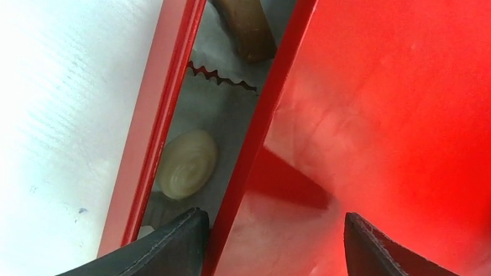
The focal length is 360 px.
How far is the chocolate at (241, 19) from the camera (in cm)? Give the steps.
Physical span: about 1.8 cm
Opposite edges: (226, 25), (263, 11)
Span in pixels = sqrt((263 - 226)^2 + (25 - 11)^2) = 40 px
Distance = focal length * physical span / span in pixels = 360 * 1.8 / 40 = 16.2 cm
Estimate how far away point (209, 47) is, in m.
0.171
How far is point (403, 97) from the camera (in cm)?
14.0
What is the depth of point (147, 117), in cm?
13.5
